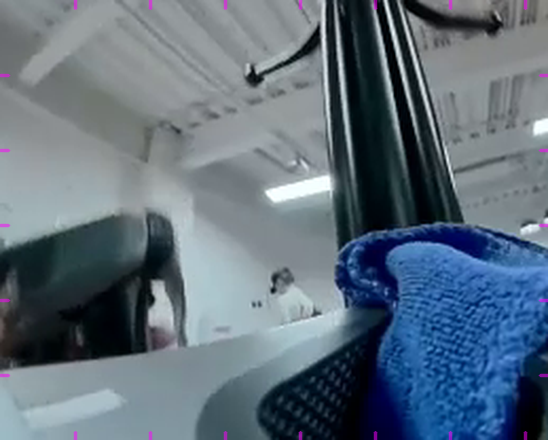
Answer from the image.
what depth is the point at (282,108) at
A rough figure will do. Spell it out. two hundred ninety-seven centimetres
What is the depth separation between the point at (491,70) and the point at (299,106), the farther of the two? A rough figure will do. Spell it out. ninety-six centimetres
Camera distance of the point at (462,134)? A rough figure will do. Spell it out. three hundred fifty-six centimetres
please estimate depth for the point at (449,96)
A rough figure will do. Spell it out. two hundred eighty centimetres
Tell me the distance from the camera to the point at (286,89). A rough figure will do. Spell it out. two hundred ninety-three centimetres
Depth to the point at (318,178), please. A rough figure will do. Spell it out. three hundred forty-one centimetres
